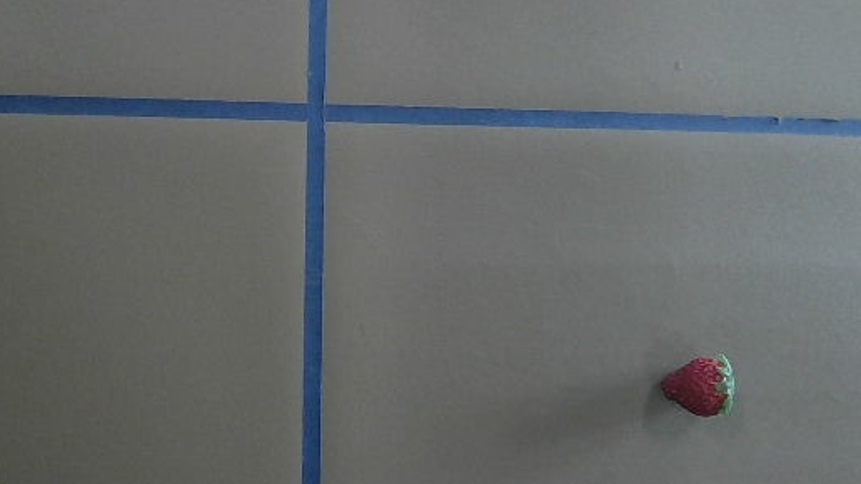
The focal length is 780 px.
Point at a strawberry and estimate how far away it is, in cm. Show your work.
Pixel: (701, 386)
Opposite edges: (664, 393), (733, 382)
Size in pixels = √((733 - 664)² + (393 - 382)²) = 70 px
Actual size ≈ 3.6 cm
Distance from the camera = focal length · actual size / size in pixels = 780 · 3.6 / 70 = 40.1 cm
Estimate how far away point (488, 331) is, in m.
0.431
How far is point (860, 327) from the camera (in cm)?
45.0
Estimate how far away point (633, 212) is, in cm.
44.1
